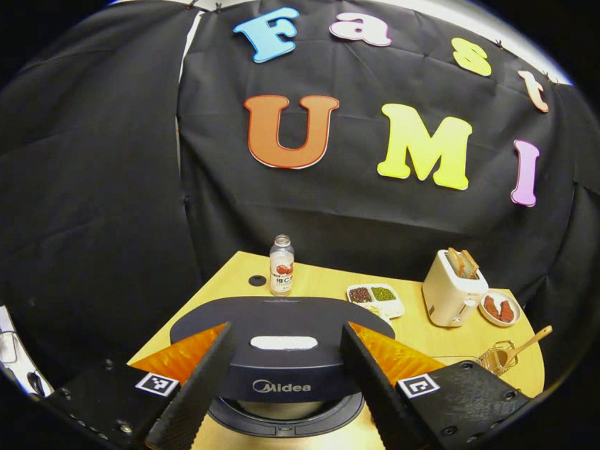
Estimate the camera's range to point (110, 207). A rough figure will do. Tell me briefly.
Estimated at 0.54 metres.
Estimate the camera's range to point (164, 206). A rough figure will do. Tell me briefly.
Estimated at 0.73 metres.
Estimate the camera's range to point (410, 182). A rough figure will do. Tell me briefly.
Estimated at 0.66 metres.
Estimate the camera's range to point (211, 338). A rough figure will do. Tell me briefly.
Estimated at 0.11 metres.
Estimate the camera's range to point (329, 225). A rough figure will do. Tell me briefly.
Estimated at 0.75 metres.
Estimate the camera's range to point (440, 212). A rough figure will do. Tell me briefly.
Estimated at 0.66 metres.
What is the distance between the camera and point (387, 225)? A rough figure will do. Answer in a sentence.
The camera is 0.71 metres from point (387, 225).
